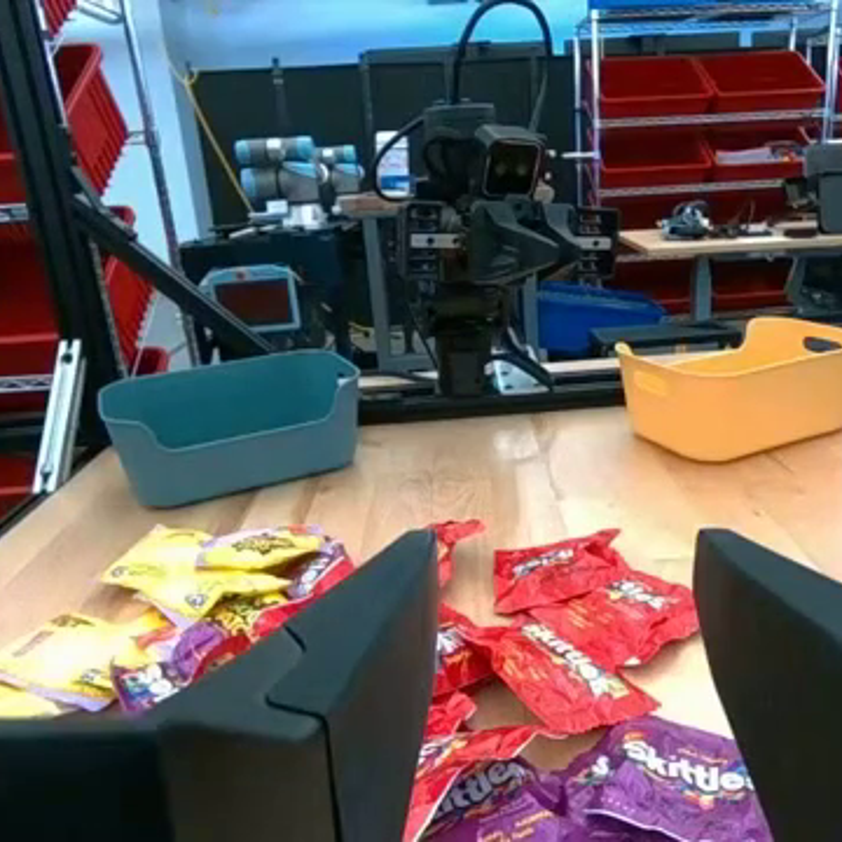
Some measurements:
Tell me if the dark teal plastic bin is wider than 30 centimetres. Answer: No
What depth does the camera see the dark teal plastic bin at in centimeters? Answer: ~69.4 centimetres
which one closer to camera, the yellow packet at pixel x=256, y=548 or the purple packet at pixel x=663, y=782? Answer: The purple packet
